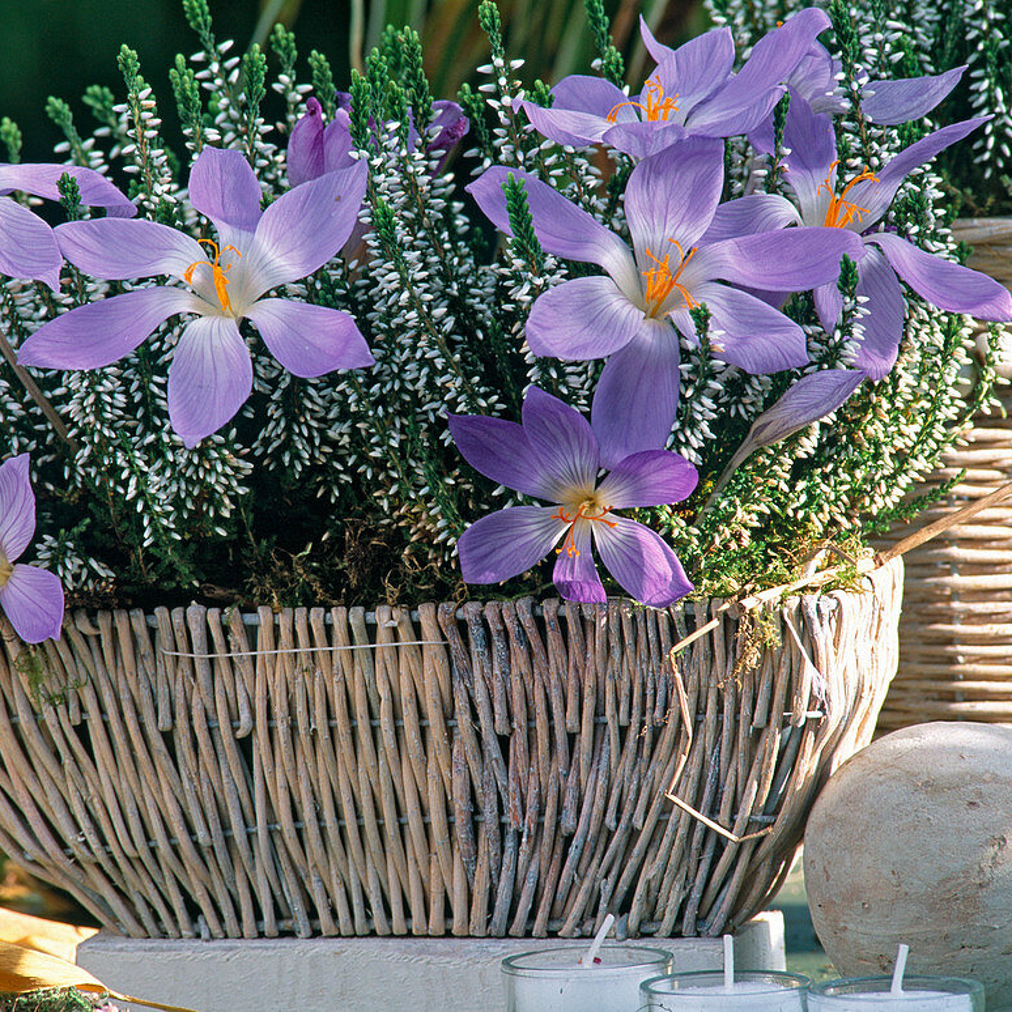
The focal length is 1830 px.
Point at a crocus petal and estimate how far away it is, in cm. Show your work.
Location: (103, 330)
Opposite edges: (20, 361), (191, 297)
Span in the image = √((191 - 20)² + (361 - 297)²) = 183 px
True span ≈ 4.5 cm
Depth = focal length · true span / span in the image = 1830 · 4.5 / 183 = 45.0 cm
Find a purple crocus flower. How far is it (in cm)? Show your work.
Location: (664, 285)
Opposite edges: (535, 302), (837, 276)
Span in the image = √((837 - 535)² + (302 - 276)²) = 303 px
True span ≈ 7.4 cm
Depth = focal length · true span / span in the image = 1830 · 7.4 / 303 = 44.7 cm
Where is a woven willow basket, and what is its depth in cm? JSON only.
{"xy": [417, 762], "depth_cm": 48.7}
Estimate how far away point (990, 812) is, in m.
0.473
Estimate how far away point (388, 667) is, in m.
0.484
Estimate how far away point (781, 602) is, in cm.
47.6
